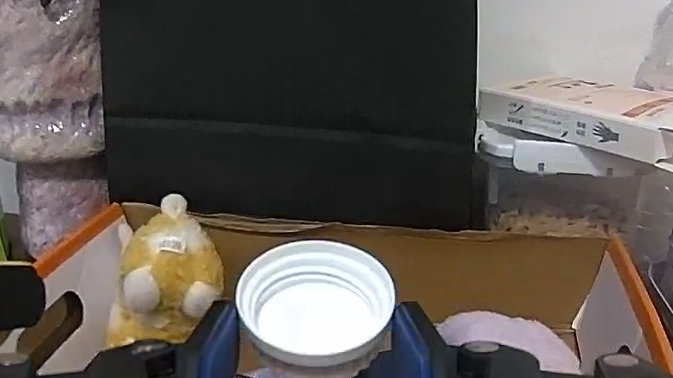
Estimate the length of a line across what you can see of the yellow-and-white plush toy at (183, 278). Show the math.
True span ≈ 5.3 cm
Edges: (119, 266), (222, 286)
Span in pixels = √((222 - 119)² + (286 - 266)²) = 105 px
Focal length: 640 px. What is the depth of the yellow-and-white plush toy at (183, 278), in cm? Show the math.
Depth = focal length · true span / span in pixels = 640 · 5.3 / 105 = 32.3 cm
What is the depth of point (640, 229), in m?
0.411
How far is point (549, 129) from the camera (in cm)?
36.7
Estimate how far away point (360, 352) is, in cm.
13.8
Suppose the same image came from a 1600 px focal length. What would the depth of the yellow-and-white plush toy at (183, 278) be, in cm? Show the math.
Depth = focal length · true span / span in pixels = 1600 · 5.3 / 105 = 80.8 cm
